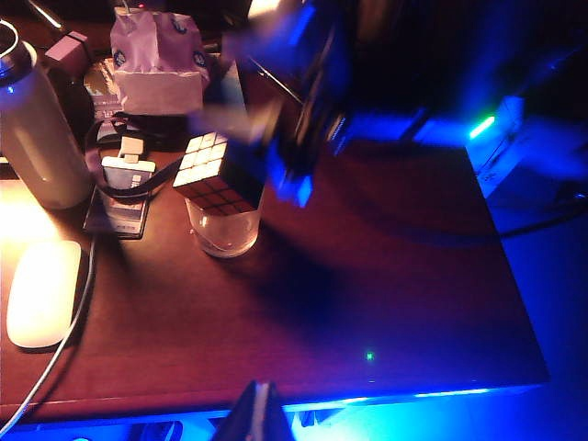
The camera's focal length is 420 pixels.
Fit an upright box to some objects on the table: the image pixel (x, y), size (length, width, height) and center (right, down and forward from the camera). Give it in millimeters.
white computer mouse: [41, 298], [109, 57, 18], [-248, 72, 425] mm

